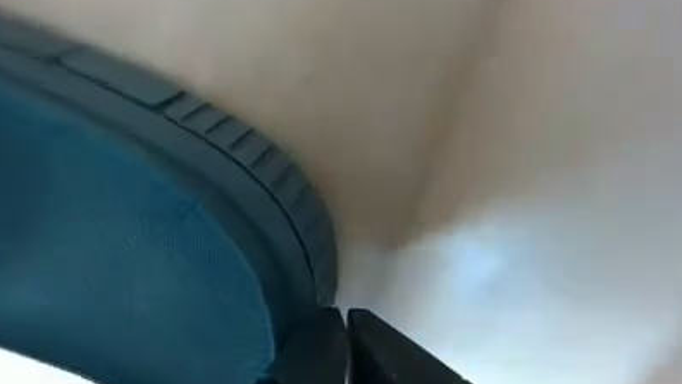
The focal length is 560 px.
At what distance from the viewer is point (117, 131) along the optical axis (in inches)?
3.98

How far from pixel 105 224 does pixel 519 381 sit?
9.4 cm

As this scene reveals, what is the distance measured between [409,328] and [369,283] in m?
0.014

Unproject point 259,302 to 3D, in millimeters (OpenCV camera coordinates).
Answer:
(-16, 21, 106)

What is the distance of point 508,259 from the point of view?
0.108m

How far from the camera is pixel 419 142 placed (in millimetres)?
102

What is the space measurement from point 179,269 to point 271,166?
2.8cm

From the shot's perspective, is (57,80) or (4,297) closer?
(57,80)

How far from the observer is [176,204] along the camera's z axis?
0.102 metres

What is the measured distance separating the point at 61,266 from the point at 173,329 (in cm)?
2.9

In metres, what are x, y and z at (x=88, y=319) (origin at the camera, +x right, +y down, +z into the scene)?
(-0.059, 0.030, 0.125)

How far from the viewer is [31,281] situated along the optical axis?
4.86 inches

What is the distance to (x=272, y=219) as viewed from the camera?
105mm

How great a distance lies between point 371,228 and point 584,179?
39 millimetres

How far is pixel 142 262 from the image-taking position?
0.112 m

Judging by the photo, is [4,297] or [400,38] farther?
[4,297]

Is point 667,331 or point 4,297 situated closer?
point 667,331

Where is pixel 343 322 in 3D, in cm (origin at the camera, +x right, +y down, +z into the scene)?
(0.0, 2.3, 9.6)

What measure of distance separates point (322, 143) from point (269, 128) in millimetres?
11

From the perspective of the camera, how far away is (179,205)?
102 mm

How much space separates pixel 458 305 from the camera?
0.117 metres
